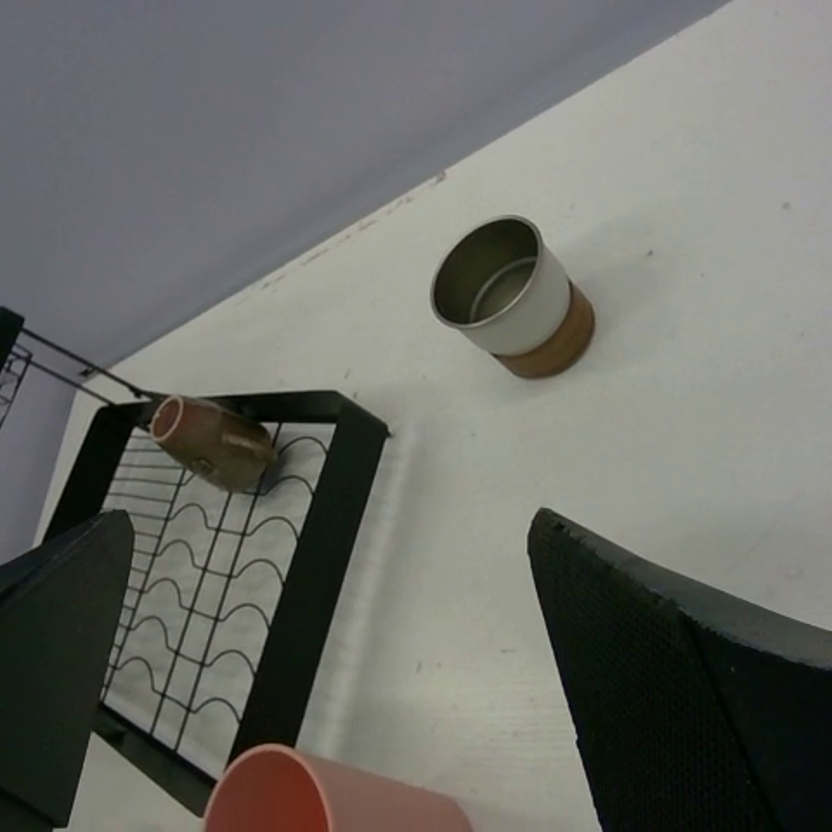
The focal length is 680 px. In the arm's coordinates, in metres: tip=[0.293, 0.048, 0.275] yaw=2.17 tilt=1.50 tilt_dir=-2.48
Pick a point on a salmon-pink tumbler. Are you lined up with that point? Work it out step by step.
Salmon-pink tumbler: pixel (274, 789)
Where the gripper would land if lowered straight down: (723, 705)
Offset right in the image ~ -0.190 m
Offset up in the image ~ -0.026 m
Image right, in the arm's axes = (cos(yaw), sin(yaw)) = (cos(2.17), sin(2.17)) = (-0.564, 0.826)
Image up, in the arm's axes = (-sin(yaw), cos(yaw)) = (-0.826, -0.564)
Move = offset right * image right + offset up * image up = -0.190 * (-0.564, 0.826) + (-0.026) * (-0.826, -0.564) = (0.129, -0.142) m
Target = tip + move = (0.293, 0.048) + (0.129, -0.142) = (0.422, -0.094) m
Length of the move = sqrt(0.129**2 + (-0.142)**2) = 0.192 m
Lined up (within 0.02 m)? 0.192 >= 0.02, so no
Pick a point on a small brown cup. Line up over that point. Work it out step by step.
Small brown cup: pixel (217, 442)
Where the gripper would land if lowered straight down: (723, 705)
Offset right in the image ~ -0.287 m
Offset up in the image ~ 0.230 m
Image right, in the arm's axes = (cos(yaw), sin(yaw)) = (cos(2.17), sin(2.17)) = (-0.564, 0.826)
Image up, in the arm's axes = (-sin(yaw), cos(yaw)) = (-0.826, -0.564)
Move = offset right * image right + offset up * image up = -0.287 * (-0.564, 0.826) + 0.230 * (-0.826, -0.564) = (-0.028, -0.367) m
Target = tip + move = (0.293, 0.048) + (-0.028, -0.367) = (0.265, -0.319) m
Length of the move = sqrt((-0.028)**2 + (-0.367)**2) = 0.368 m
Lined up already (within 0.02 m)? 0.368 >= 0.02, so no
